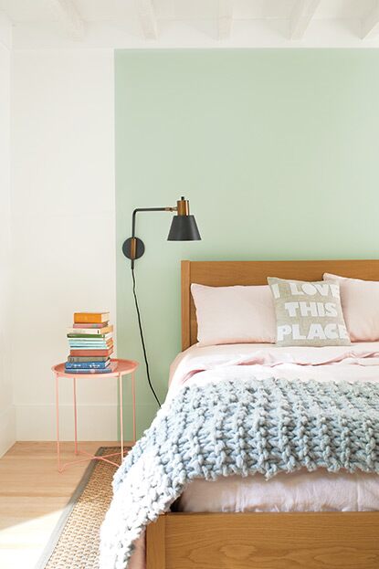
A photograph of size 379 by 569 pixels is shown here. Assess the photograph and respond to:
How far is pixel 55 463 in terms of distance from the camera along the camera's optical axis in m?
3.24

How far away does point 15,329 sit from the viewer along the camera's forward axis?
3629 mm

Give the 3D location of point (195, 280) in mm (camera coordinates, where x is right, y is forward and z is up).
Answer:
(36, 3523, 21)

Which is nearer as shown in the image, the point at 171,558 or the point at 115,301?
the point at 171,558

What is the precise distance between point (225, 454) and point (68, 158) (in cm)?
243

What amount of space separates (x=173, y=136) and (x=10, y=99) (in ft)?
3.18

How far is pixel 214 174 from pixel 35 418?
1770 millimetres

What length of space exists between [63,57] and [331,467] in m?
2.88

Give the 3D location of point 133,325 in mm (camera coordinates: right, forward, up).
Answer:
(-325, 3613, -240)

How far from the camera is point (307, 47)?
356 cm

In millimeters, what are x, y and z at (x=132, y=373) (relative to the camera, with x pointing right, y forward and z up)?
(-326, 3562, -510)

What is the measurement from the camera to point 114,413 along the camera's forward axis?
11.9ft

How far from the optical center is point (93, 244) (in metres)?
3.60

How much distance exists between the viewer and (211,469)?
63.1 inches

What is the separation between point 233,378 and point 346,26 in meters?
2.35

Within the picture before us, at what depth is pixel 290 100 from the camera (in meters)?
3.58

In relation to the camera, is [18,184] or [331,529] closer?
[331,529]

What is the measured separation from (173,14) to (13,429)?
253cm

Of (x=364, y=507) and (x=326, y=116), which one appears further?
(x=326, y=116)

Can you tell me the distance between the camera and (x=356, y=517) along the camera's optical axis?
1.58m

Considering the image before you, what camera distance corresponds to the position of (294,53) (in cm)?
357
